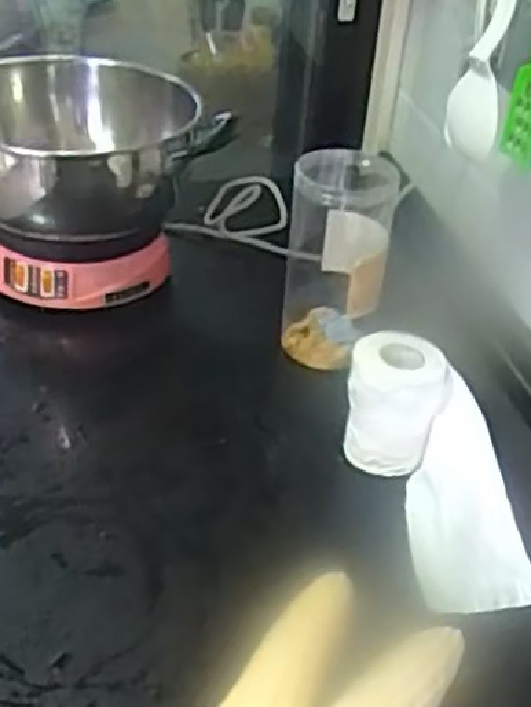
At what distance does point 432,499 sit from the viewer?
2.604 ft

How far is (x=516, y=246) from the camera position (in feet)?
3.175

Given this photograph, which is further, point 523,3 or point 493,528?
point 523,3

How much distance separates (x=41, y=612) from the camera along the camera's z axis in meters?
0.687

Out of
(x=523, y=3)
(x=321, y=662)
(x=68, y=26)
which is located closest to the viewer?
(x=321, y=662)

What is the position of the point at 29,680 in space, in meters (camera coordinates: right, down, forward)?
(-0.162, 0.225, 0.639)

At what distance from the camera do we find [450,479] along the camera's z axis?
2.592 ft

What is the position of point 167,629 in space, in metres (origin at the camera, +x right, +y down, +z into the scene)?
(-0.072, 0.203, 0.678)

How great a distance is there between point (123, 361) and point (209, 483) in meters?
0.236

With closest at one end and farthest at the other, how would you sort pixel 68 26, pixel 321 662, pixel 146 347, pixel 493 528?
pixel 321 662 → pixel 493 528 → pixel 146 347 → pixel 68 26

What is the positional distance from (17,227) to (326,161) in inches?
12.57

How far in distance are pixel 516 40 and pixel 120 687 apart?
667mm

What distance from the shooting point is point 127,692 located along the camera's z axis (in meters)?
0.633

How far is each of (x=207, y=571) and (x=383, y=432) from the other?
20.0 centimetres

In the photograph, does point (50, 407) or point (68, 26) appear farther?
point (68, 26)

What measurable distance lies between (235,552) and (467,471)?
0.207m

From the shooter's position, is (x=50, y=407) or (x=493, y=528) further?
(x=50, y=407)

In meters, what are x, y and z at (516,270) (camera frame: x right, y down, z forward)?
(0.259, -0.085, 0.960)

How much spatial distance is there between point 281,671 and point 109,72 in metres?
0.787

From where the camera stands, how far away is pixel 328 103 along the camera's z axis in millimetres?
1358

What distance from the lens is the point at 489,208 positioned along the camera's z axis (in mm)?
1046

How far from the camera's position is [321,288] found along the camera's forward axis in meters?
1.003

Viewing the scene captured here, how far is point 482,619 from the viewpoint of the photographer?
70.2 cm
